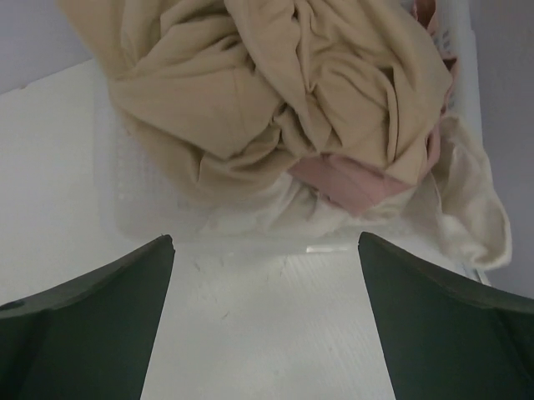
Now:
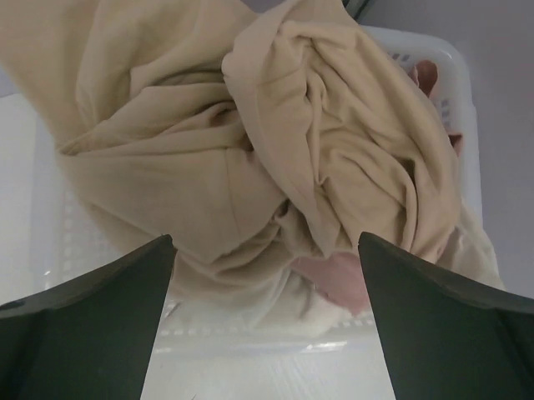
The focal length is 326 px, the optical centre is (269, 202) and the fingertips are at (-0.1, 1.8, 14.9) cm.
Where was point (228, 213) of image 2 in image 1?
[236, 118]
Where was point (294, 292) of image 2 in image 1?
[302, 202]
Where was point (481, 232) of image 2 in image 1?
[477, 147]
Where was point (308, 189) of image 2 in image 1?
[299, 92]
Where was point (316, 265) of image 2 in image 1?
[318, 172]
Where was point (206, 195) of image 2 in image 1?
[218, 103]
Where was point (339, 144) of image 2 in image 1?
[329, 61]
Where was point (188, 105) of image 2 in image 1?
[204, 38]
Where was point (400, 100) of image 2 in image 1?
[379, 14]
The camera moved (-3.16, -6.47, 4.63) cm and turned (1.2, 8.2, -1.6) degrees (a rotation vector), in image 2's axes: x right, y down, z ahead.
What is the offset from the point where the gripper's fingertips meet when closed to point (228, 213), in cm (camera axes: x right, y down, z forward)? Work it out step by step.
In image 1: (236, 118)
Lens distortion: small
Without the rotation = (236, 118) rotated by (-1.2, -8.2, 1.6) degrees = (190, 122)
Disparity in y = 122 - 213 = -91 px
Pixels from centre = 122 - 202 = -80 px
Depth = (focal length × move down - pixels from centre × move ahead) / disparity = (326 × (-6.47) - (-80) × 4.63) / (-91) = (-2109.22 - (-370.4)) / (-91) = -1738.82 / (-91) = 19.1 cm
Right of the camera = (x - centre x) × depth / focal length = (228 - 269) × 19.1 / 326 = -2.4 cm
Down from the camera = (y - centre y) × depth / focal length = (213 - 202) × 19.1 / 326 = 0.6 cm
From the fingertips = (right, down, depth) - fingertips = (-2.4, 0.6, 19.1) - (-0.1, 1.8, 14.9) = (-2.3, -1.2, 4.2) cm
Would closing now pinch that exact spot? no
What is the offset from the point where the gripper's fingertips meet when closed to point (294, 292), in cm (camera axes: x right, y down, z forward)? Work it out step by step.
In image 1: (302, 202)
Lens distortion: small
Without the rotation = (302, 202) rotated by (-1.2, -8.2, 1.6) degrees = (255, 209)
Disparity in y = 209 - 292 = -83 px
Pixels from centre = 209 - 202 = 7 px
Depth = (focal length × move down - pixels from centre × move ahead) / disparity = (326 × (-6.47) - 7 × 4.63) / (-83) = (-2109.22 - 32.41) / (-83) = -2141.63 / (-83) = 25.8 cm
Right of the camera = (x - centre x) × depth / focal length = (294 - 269) × 25.8 / 326 = 2.0 cm
Down from the camera = (y - centre y) × depth / focal length = (292 - 202) × 25.8 / 326 = 7.1 cm
From the fingertips = (right, down, depth) - fingertips = (2.0, 7.1, 25.8) - (-0.1, 1.8, 14.9) = (2.1, 5.3, 10.9) cm
Would closing now pinch that exact spot? no
